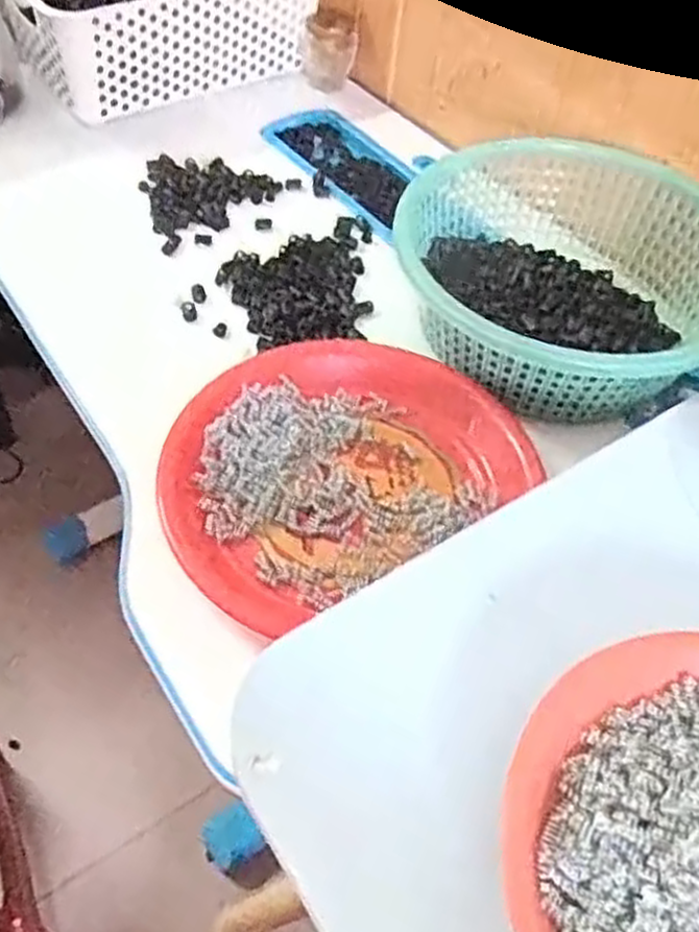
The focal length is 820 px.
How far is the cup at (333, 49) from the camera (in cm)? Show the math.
Edges: (330, 8), (330, 92)
True span ≈ 8.8 cm
Span in pixels = 92 - 8 = 84 px
Distance from the camera = focal length * true span / span in pixels = 820 * 8.8 / 84 = 85.9 cm
